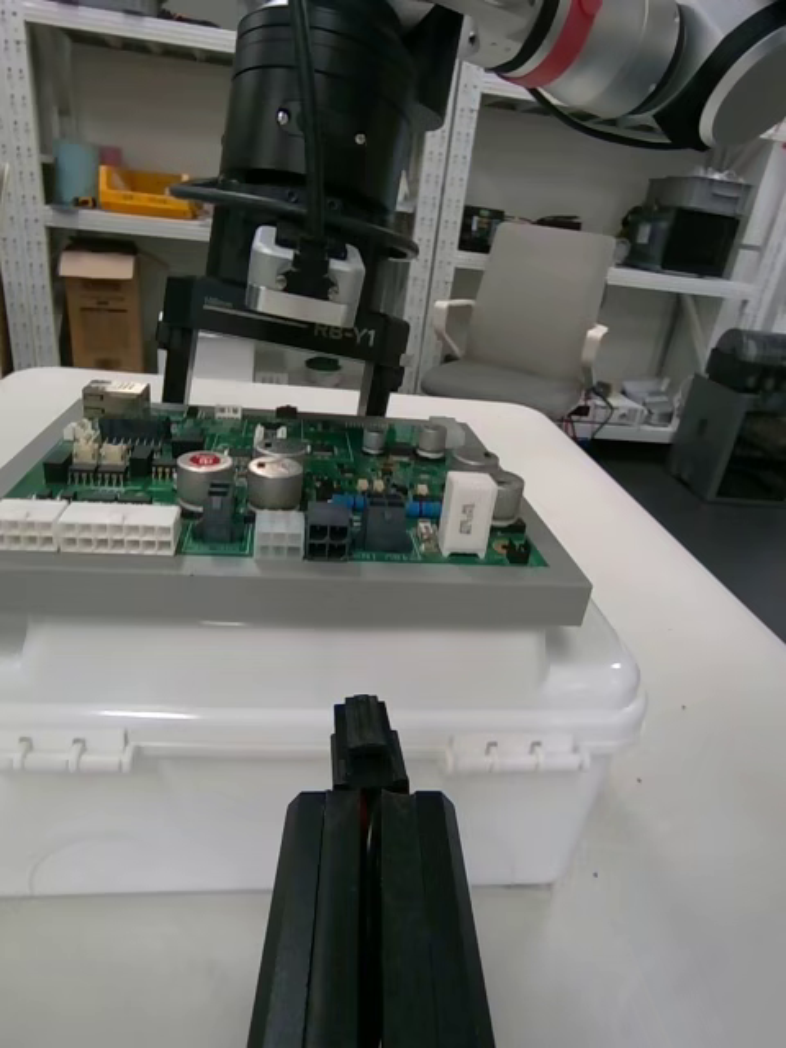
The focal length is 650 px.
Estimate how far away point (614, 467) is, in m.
2.792
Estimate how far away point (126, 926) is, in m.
0.229
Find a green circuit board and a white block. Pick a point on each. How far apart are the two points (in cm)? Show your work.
Green circuit board: at (334, 464), depth ≈ 25.7 cm
White block: at (467, 508), depth ≈ 19.3 cm
Gap in the image plane ≈ 4.9 cm
Depth gap = 25.7 - 19.3 = 6.4 cm
Distance = sqrt(gap in the image plane^2 + depth gap^2) = sqrt(4.9^2 + 6.4^2) = 8.1 cm
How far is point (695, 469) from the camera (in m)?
2.599
